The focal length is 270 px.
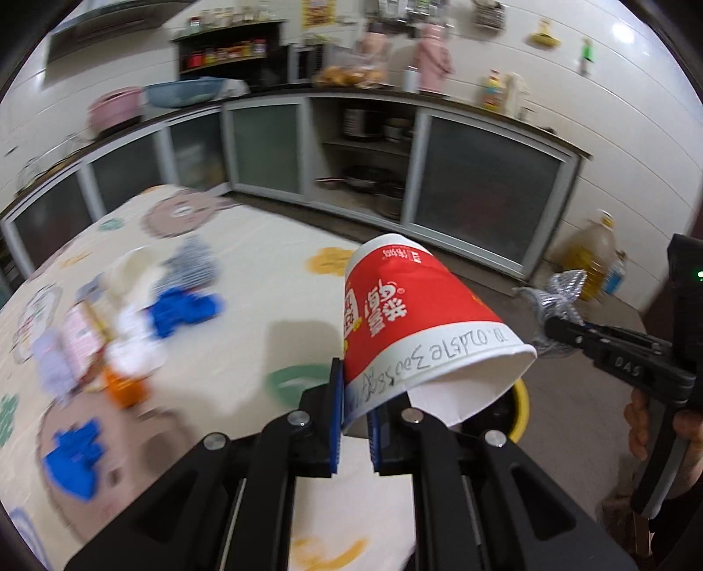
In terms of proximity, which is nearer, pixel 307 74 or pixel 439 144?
pixel 439 144

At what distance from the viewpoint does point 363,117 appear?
3.793 feet

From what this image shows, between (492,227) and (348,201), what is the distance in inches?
29.59

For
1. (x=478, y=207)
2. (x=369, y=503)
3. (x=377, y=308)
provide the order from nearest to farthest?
(x=377, y=308)
(x=369, y=503)
(x=478, y=207)

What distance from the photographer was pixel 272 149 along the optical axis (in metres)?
1.237

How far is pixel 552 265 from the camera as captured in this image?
135.5cm

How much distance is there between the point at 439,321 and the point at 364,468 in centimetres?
13.9

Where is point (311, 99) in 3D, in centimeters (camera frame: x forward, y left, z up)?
(98.1, 18.7, 91.7)

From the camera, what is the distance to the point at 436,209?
108.3cm

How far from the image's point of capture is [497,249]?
3.420 feet

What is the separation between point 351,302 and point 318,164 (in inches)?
54.16

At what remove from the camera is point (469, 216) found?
1.028 m

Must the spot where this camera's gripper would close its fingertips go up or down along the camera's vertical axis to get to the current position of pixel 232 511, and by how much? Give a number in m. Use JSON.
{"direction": "down", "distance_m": 0.024}

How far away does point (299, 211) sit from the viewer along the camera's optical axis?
1.444 m

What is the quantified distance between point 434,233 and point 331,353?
3.435 feet

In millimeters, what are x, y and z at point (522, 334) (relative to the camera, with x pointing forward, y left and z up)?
(960, -712, -148)

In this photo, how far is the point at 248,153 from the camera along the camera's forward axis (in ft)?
4.348

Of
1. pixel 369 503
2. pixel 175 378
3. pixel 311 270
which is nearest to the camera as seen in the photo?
pixel 369 503

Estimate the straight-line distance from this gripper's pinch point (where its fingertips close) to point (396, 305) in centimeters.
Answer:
4.9

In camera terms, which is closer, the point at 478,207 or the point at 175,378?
the point at 175,378

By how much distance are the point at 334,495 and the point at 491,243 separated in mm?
1150

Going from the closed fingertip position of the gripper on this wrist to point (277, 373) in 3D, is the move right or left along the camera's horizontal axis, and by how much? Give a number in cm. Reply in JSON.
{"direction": "left", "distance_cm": 6.1}

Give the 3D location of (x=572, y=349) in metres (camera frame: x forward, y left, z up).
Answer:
(0.172, -0.190, -0.044)

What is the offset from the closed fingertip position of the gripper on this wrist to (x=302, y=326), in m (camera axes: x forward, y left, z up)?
(0.123, 0.047, 0.009)

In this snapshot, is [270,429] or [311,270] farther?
[311,270]

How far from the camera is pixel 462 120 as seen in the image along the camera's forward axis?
2.525 feet

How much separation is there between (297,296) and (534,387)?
940 millimetres
